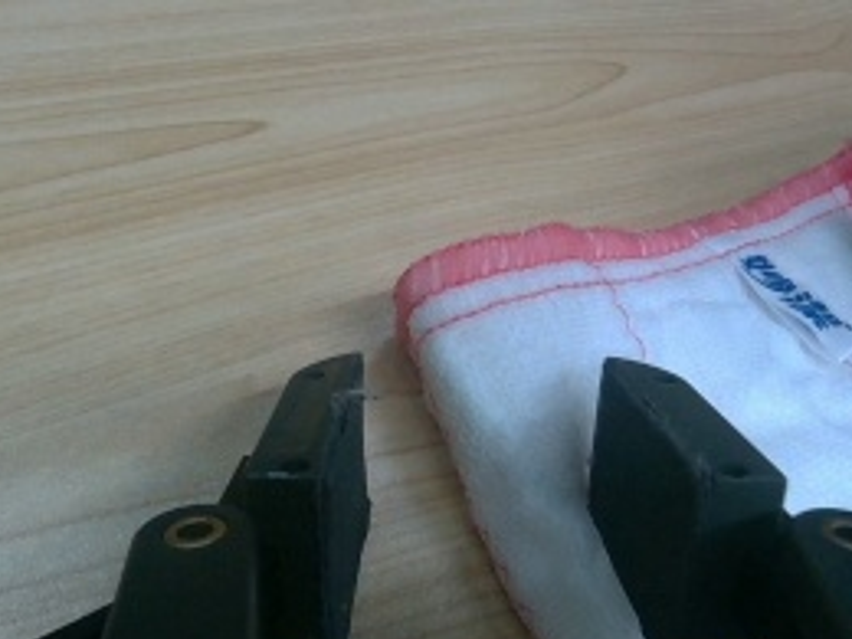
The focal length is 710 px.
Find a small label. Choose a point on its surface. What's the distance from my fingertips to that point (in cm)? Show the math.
Where the fingertips would meet: at (477, 441), depth ≈ 11.4 cm
Small label: at (781, 290), depth ≈ 13.7 cm
Forward = object depth − fingertip depth = 13.7 − 11.4 = 2.3 cm
Right of the fingertips ≈ 6.1 cm
Down from the fingertips ≈ -2.8 cm
Total distance = √(forward² + right² + down²) = √(2.3² + 6.1² + (-2.8)²) = 7.1 cm
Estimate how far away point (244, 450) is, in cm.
10.9
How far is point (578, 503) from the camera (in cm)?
9.4
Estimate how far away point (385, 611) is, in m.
0.102
